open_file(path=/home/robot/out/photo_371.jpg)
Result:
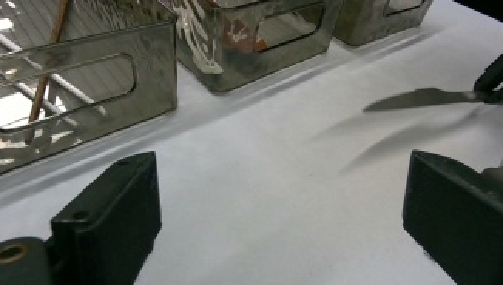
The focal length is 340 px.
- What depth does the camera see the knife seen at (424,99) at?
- 321 mm
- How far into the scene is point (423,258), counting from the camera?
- 202 mm
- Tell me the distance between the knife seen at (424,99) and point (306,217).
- 194 mm
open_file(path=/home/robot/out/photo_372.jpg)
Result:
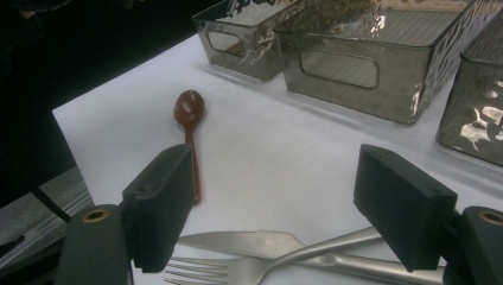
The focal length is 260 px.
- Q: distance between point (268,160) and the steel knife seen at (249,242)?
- 83 mm
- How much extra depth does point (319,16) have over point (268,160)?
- 83 mm
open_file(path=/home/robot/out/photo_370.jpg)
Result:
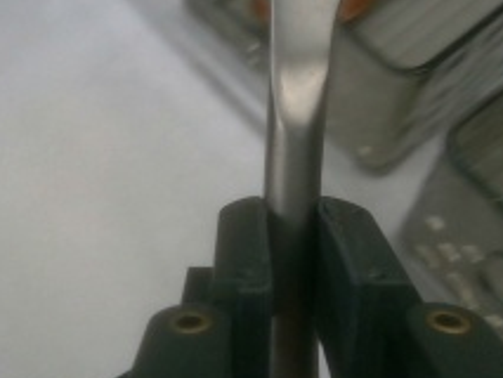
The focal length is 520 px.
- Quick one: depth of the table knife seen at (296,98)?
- 86 mm
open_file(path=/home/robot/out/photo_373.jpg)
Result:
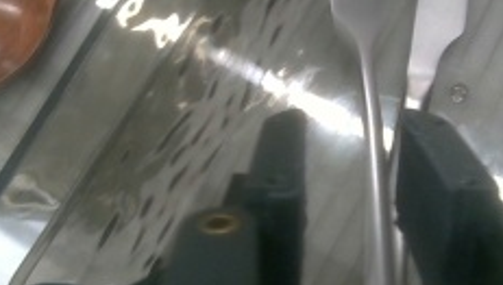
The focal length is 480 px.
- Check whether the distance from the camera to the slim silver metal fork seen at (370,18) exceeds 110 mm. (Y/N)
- Y
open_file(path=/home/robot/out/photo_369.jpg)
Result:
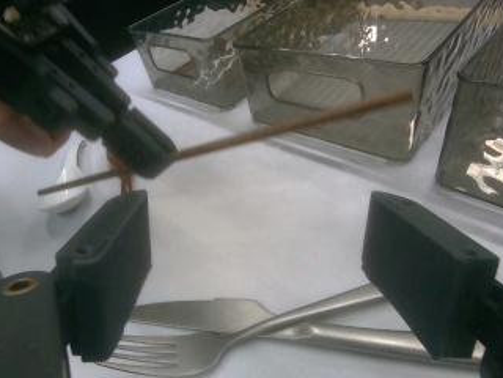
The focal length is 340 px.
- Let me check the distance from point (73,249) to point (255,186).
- 207 mm
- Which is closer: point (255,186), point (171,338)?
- Point (171,338)
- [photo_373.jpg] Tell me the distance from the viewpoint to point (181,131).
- 158 mm
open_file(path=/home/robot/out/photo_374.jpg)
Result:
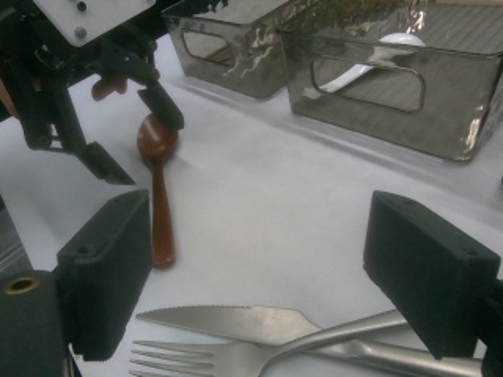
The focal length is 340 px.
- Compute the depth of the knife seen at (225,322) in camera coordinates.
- 185 mm
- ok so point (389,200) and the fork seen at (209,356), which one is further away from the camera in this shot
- The fork seen at (209,356)
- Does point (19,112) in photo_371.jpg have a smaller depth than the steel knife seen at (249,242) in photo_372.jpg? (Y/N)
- N
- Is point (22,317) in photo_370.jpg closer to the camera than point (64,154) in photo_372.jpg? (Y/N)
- Y
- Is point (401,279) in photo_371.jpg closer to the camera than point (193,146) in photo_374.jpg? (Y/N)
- Y
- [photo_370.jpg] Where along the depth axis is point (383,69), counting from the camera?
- 168 mm
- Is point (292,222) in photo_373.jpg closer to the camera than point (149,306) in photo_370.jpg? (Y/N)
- Y
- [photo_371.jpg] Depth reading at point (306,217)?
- 212 mm
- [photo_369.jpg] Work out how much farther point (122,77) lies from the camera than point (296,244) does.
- 264 mm
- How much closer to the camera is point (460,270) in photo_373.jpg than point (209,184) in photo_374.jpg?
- 198 mm
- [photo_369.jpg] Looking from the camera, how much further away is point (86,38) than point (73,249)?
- 132 mm
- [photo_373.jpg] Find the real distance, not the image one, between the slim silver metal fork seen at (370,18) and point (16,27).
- 152 mm
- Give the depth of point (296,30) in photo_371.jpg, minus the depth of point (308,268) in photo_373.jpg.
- 199 mm
